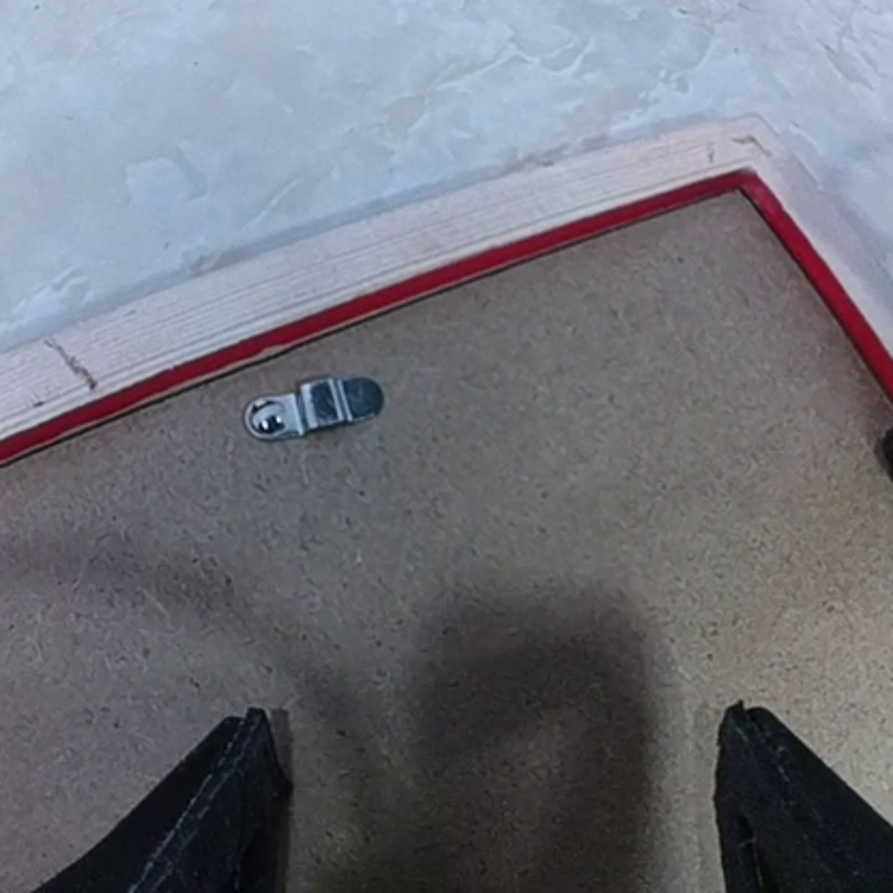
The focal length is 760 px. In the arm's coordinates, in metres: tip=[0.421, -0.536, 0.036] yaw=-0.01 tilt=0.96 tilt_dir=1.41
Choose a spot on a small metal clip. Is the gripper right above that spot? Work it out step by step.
Small metal clip: at (323, 404)
Where the gripper would land: (472, 754)
Gap right in the image ≈ -0.026 m
Gap up in the image ≈ 0.057 m
Image right, in the arm's axes = (cos(yaw), sin(yaw)) = (cos(-0.01), sin(-0.01)) = (1.000, -0.010)
Image up, in the arm's axes = (-sin(yaw), cos(yaw)) = (0.010, 1.000)
Move = gap right * image right + gap up * image up = -0.026 * (1.000, -0.010) + 0.057 * (0.010, 1.000) = (-0.025, 0.057) m
New position = tip + move = (0.421, -0.536) + (-0.025, 0.057) = (0.396, -0.479) m
Length of the move = sqrt((-0.025)^2 + 0.057^2) = 0.062 m
Lined up (within 0.02 m)? 0.062 >= 0.02, so no
